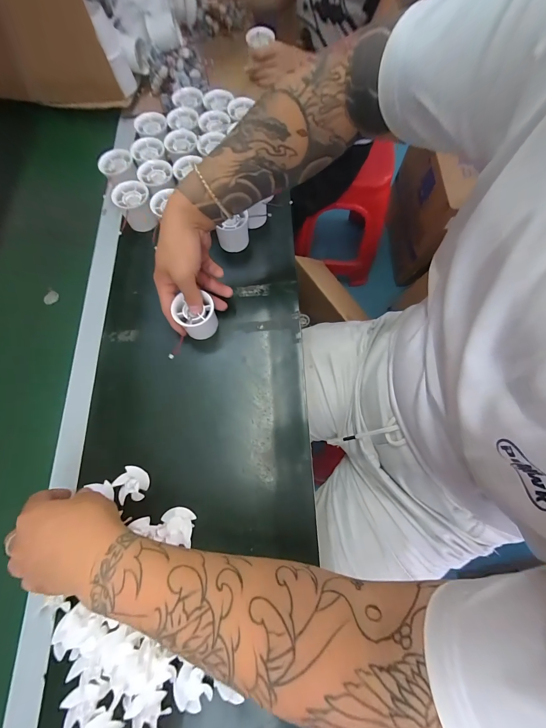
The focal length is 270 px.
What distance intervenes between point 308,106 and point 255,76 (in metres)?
0.49

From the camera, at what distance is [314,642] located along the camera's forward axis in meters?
0.18

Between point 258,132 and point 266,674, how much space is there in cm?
45.5

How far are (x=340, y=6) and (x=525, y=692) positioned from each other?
2.982 ft

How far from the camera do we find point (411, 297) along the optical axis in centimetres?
79.3

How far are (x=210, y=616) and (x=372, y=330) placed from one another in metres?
0.46

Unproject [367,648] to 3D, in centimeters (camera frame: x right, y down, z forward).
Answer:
(6.4, 19.3, 18.6)

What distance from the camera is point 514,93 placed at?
0.20 m

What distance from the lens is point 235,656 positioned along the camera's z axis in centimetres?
18.7

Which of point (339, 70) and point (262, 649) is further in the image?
point (339, 70)

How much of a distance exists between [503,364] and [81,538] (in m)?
0.37

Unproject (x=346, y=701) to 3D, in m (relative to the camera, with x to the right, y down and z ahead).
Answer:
(0.045, 0.207, 0.168)

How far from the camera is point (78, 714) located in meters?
0.28

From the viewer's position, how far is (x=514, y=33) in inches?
7.28

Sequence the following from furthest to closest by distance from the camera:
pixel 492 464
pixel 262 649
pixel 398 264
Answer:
1. pixel 398 264
2. pixel 492 464
3. pixel 262 649

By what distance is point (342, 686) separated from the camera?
172 mm

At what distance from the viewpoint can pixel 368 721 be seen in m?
0.17

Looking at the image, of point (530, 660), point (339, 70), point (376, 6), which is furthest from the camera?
point (376, 6)

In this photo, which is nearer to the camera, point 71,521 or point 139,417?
point 71,521

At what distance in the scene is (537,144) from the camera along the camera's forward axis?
0.627ft

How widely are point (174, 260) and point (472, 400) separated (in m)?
0.34

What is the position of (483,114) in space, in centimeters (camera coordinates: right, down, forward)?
(17.0, -20.2, 22.2)

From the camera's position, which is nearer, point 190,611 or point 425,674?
point 425,674
